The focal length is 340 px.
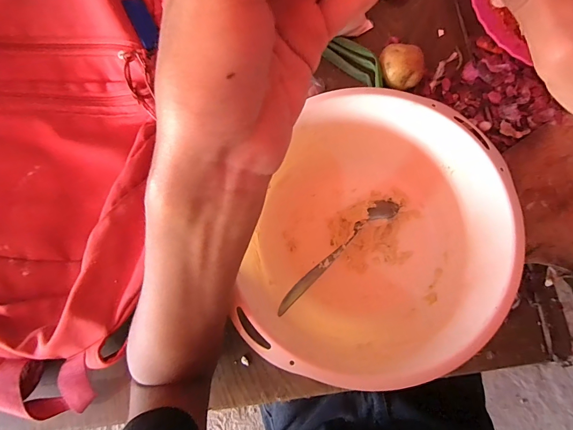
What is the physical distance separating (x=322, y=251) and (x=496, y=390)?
99.8cm

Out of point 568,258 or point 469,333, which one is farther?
point 568,258

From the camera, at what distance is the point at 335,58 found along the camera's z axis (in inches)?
16.04

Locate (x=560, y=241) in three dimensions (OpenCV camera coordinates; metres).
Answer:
(0.284, 0.027, 0.341)

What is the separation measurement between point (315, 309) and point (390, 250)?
0.334 ft

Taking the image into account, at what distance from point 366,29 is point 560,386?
3.841 ft

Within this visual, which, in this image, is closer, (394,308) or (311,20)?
(311,20)

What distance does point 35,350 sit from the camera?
0.331m

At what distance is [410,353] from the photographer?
0.281 meters

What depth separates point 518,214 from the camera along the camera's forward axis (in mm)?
272

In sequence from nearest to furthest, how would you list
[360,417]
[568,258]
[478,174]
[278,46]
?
[278,46]
[478,174]
[568,258]
[360,417]

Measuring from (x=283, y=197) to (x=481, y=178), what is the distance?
19.5 cm

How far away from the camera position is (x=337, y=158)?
1.242ft

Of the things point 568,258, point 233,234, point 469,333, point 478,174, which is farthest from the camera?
point 568,258

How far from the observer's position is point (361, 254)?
14.33 inches

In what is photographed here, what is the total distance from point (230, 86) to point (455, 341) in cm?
25.7

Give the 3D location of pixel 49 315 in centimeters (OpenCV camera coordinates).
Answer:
(-23.7, 10.1, 35.8)

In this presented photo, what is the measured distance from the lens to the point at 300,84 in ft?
0.516

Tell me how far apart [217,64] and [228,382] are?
1.096 feet

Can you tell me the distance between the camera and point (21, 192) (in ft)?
1.298

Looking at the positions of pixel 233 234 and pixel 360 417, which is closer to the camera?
pixel 233 234

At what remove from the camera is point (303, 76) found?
15.8cm

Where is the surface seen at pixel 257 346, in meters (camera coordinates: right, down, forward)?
(-0.022, 0.104, 0.275)
